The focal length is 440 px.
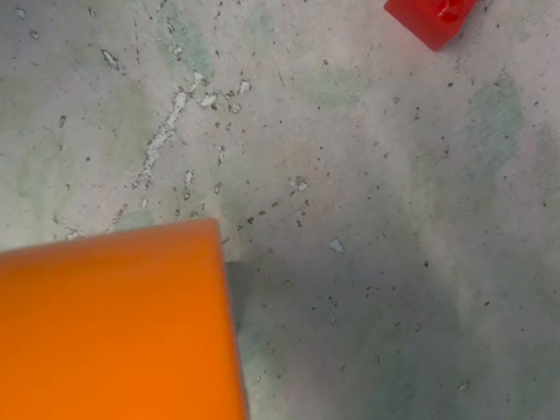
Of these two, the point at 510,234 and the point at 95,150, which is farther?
the point at 510,234

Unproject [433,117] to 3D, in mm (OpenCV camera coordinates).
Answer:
(75, -41, 210)

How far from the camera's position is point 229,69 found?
0.642ft

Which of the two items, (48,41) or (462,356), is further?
(462,356)

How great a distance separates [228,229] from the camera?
0.634ft

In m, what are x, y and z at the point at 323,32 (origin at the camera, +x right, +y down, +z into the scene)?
(0.021, -0.075, 0.203)

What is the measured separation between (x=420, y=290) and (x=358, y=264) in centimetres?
3.4

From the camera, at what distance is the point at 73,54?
7.33 inches

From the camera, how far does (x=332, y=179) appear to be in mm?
201

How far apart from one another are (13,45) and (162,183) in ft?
0.246

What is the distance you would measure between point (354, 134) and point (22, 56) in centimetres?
14.0

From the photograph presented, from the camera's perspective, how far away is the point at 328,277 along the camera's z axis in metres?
0.199

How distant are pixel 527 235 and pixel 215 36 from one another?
17.5 centimetres

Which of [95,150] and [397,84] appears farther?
[397,84]

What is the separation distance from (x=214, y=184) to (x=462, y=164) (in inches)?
4.70

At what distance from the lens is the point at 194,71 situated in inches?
7.61

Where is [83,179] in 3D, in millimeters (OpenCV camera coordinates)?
(-79, -11, 185)

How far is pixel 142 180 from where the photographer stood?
0.188 m

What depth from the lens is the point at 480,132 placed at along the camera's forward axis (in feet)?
0.702

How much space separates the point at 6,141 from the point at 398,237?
17.0cm

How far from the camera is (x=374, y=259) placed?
7.99 inches
